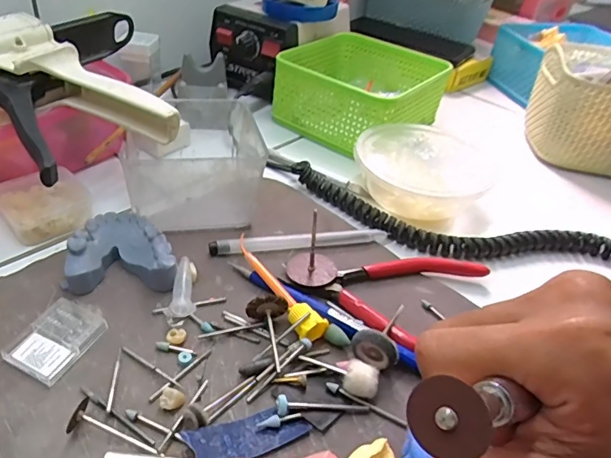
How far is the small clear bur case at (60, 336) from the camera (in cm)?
26.4
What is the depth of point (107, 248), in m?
0.293
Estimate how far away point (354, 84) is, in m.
0.447
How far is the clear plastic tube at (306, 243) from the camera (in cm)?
33.3
